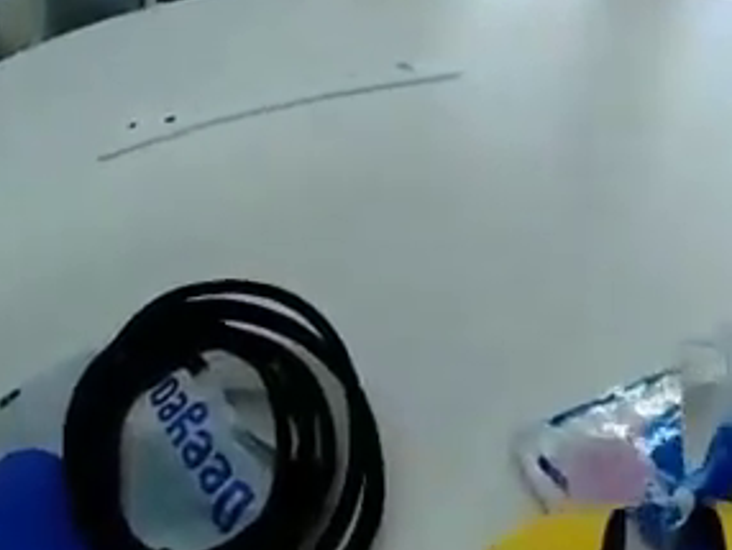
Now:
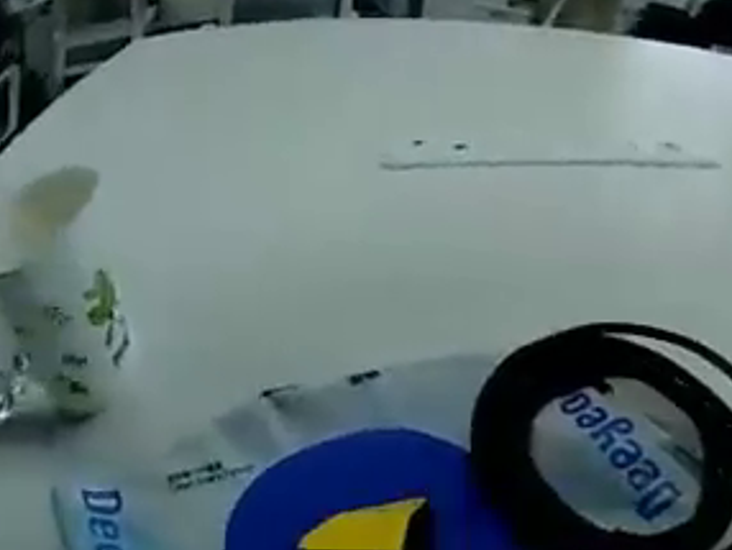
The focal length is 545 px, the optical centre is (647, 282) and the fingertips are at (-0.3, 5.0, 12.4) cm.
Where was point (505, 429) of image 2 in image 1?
[96, 435]
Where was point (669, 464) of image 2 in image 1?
[240, 456]
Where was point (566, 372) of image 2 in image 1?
[158, 354]
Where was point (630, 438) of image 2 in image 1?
[202, 428]
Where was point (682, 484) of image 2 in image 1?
[253, 482]
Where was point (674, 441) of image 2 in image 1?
[244, 425]
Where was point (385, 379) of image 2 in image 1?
[23, 397]
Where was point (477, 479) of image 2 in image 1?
[73, 497]
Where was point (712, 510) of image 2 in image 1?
[278, 517]
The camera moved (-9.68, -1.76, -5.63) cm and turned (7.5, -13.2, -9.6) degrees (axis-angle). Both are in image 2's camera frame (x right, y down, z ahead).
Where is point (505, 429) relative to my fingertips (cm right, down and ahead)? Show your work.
Same point in image 1: (96, 435)
Lens distortion: too large to triangulate
Depth by eye ≈ 17.4 cm
Right of the camera ≈ -4.8 cm
Down from the camera ≈ 4.9 cm
From the fingertips = (right, down, depth) - fingertips = (-4.8, 4.9, 17.4) - (-0.3, 5.0, 12.4) = (-4.5, -0.1, 5.0) cm
Would closing now pinch that exact spot? no
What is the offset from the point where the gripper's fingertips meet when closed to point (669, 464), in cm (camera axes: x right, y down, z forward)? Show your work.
Same point in image 1: (240, 456)
Lens distortion: too large to triangulate
Depth by eye ≈ 18.2 cm
Right of the camera ≈ 0.8 cm
Down from the camera ≈ 6.3 cm
From the fingertips = (right, down, depth) - fingertips = (0.8, 6.3, 18.2) - (-0.3, 5.0, 12.4) = (1.1, 1.3, 5.8) cm
Would closing now pinch that exact spot? no
